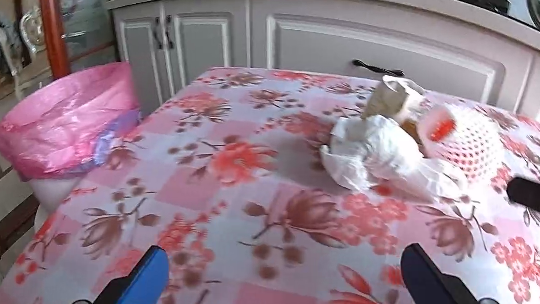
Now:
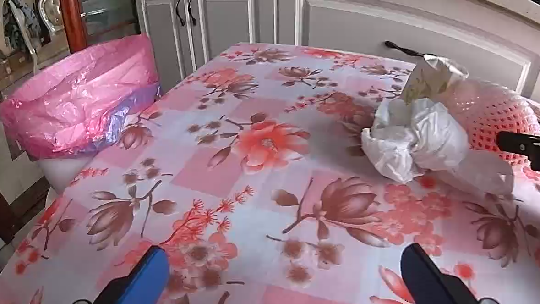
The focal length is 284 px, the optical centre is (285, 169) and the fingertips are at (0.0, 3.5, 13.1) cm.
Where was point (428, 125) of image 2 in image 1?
[378, 140]
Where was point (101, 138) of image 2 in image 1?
[90, 160]
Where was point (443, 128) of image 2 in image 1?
[392, 141]
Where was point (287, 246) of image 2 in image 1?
[257, 250]
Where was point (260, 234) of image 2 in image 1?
[234, 240]
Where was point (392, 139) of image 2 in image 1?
[347, 154]
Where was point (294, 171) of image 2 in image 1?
[263, 185]
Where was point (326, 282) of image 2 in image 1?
[291, 278]
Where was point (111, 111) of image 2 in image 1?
[97, 135]
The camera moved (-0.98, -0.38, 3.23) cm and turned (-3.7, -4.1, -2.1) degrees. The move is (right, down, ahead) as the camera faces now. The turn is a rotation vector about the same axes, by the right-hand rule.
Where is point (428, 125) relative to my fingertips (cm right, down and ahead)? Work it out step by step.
Same point in image 1: (378, 140)
Lens distortion: too large to triangulate
Depth by eye: about 18.8 cm
Right of the camera: about 10.5 cm
Down from the camera: about -3.2 cm
Offset = (right, down, depth) - fingertips = (10.5, -3.2, 18.8) - (0.0, 3.5, 13.1) = (10.5, -6.7, 5.7) cm
Would closing now pinch that exact spot? no
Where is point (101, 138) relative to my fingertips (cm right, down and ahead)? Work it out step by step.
Same point in image 1: (90, 160)
Lens distortion: too large to triangulate
Depth by eye: about 26.8 cm
Right of the camera: about -20.6 cm
Down from the camera: about -3.5 cm
Offset = (right, down, depth) - fingertips = (-20.6, -3.5, 26.8) - (0.0, 3.5, 13.1) = (-20.6, -7.0, 13.7) cm
Would closing now pinch that exact spot? no
